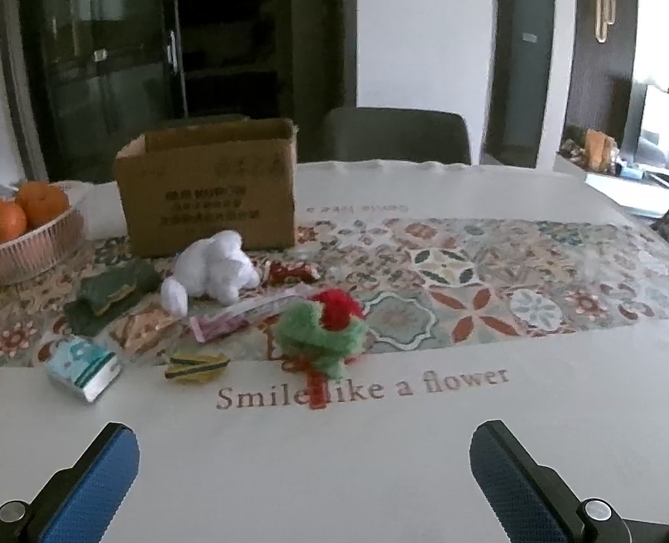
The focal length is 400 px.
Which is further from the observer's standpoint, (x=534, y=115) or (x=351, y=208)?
(x=534, y=115)

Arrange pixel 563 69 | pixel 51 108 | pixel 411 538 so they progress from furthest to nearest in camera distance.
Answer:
pixel 563 69 → pixel 51 108 → pixel 411 538

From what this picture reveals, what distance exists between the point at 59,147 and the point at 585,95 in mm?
3343

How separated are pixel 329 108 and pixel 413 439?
5.630 ft

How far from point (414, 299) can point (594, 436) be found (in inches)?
9.88

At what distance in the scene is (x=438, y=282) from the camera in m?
0.48

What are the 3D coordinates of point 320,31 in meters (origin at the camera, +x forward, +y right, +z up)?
(1.562, -0.041, 1.076)

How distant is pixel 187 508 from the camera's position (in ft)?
0.78

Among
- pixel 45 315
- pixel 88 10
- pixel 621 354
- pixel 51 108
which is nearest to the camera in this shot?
pixel 621 354

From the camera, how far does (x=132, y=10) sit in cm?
128.4

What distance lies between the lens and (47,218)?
0.47m

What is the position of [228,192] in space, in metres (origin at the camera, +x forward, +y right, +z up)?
(0.484, -0.130, 0.100)

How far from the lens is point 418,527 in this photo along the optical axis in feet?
0.77

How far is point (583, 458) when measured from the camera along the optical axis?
10.73 inches

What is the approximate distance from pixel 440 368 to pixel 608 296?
1.045ft

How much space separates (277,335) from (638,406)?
0.39 meters

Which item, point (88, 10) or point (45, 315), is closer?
point (45, 315)

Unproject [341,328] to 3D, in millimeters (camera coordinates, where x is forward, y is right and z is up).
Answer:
(331, 6, -47)

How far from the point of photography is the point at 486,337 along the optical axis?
1.322ft

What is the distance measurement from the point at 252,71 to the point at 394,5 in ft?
2.24

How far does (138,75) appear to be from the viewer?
145.3 centimetres

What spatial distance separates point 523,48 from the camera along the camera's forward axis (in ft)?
8.28

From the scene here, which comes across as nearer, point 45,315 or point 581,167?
point 45,315
